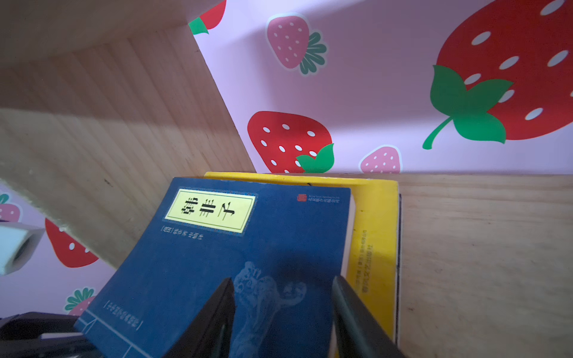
What would the coordinates of the yellow title label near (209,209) be in the camera's reference frame (x right, y down, z forward), in millimeters?
=> (-61, 27, 166)
